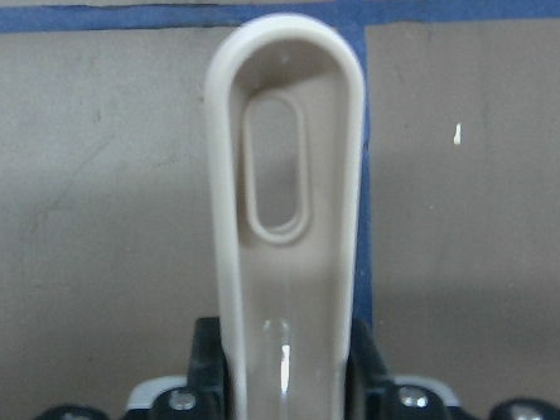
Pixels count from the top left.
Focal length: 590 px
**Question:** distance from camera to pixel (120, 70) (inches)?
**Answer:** Depth: 8.7 in.

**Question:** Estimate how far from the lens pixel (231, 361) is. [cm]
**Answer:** About 14.0 cm.

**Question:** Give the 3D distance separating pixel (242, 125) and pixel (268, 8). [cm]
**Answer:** It's about 11.0 cm.

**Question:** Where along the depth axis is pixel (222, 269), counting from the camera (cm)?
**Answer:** Approximately 13.3 cm.

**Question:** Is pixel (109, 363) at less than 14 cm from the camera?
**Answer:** No

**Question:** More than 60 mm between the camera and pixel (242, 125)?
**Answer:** Yes

